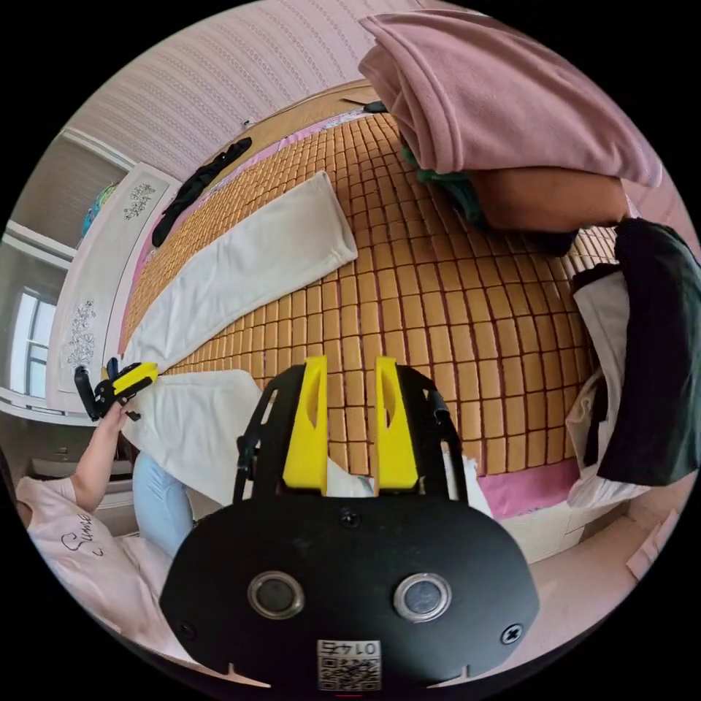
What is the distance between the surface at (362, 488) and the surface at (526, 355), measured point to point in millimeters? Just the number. 195
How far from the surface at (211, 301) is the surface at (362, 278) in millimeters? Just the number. 257
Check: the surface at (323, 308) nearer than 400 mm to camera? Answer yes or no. Yes.
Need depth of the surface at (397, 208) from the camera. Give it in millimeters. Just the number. 211
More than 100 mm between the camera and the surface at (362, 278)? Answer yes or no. Yes.
